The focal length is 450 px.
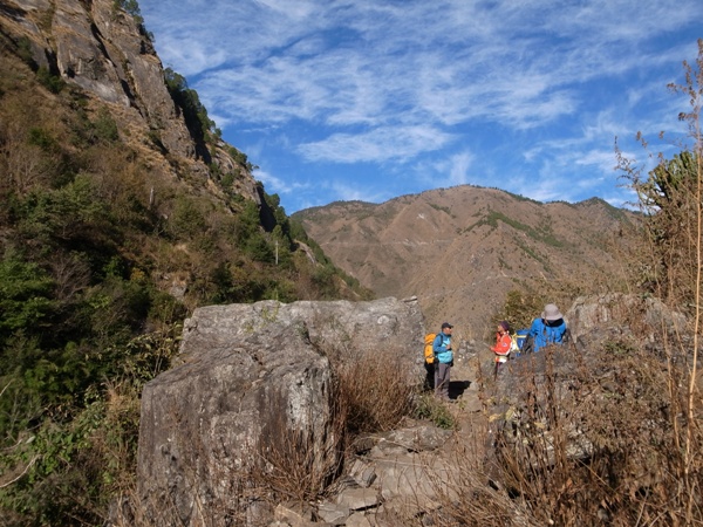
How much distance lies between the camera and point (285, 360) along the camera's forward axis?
3525mm

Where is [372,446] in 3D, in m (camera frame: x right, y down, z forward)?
(0.17, 1.54, 3.76)

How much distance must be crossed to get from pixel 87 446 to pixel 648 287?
449cm

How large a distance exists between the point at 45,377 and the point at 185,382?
3327 millimetres

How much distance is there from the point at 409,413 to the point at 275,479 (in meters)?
2.06

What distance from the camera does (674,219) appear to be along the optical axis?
74.1 inches

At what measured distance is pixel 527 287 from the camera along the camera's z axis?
11.7m

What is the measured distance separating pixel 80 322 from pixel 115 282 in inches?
165

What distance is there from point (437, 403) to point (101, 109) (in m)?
41.6

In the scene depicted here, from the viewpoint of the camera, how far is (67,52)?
40.2m

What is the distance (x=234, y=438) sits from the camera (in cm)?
314

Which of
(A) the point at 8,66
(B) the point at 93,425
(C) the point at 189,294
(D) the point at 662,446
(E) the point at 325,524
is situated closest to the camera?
(D) the point at 662,446

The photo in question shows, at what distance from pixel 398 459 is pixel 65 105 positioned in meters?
37.6

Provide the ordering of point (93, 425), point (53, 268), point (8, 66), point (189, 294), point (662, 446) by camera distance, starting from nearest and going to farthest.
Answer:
point (662, 446) < point (93, 425) < point (53, 268) < point (189, 294) < point (8, 66)

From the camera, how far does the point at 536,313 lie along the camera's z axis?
33.7ft

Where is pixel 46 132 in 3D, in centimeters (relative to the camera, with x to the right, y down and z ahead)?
(-1340, -574, 1962)

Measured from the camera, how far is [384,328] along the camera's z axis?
6203mm

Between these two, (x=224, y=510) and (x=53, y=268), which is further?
(x=53, y=268)

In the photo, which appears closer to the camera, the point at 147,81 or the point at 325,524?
the point at 325,524

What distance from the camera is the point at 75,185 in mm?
16125

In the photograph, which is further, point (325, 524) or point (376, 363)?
point (376, 363)

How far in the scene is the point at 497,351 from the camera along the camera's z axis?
21.0 ft

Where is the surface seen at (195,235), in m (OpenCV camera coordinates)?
(-8.00, -1.41, 22.86)
